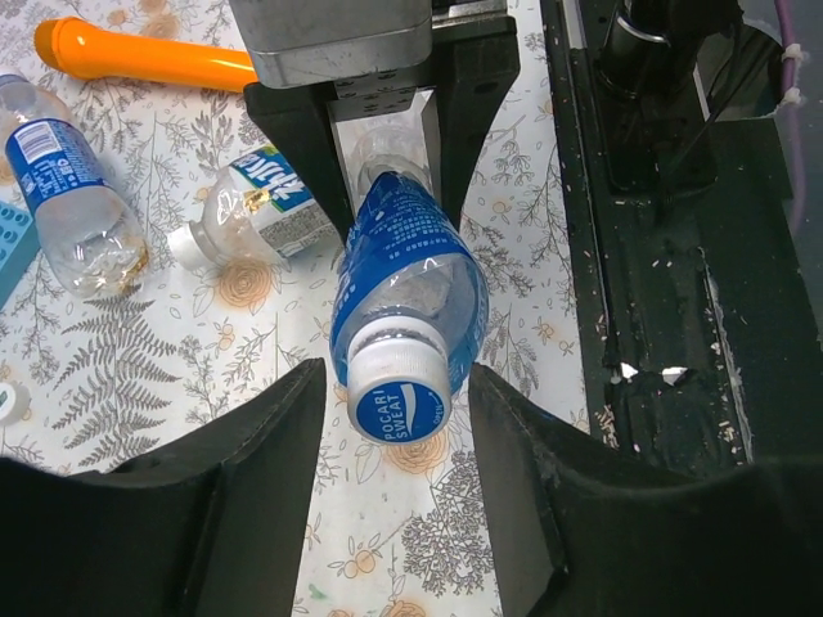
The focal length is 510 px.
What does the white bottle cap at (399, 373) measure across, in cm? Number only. 2.8
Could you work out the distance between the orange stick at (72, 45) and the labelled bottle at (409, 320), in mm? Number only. 452
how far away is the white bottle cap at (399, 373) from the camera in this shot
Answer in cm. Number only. 13.3
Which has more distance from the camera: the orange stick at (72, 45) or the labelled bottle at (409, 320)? orange stick
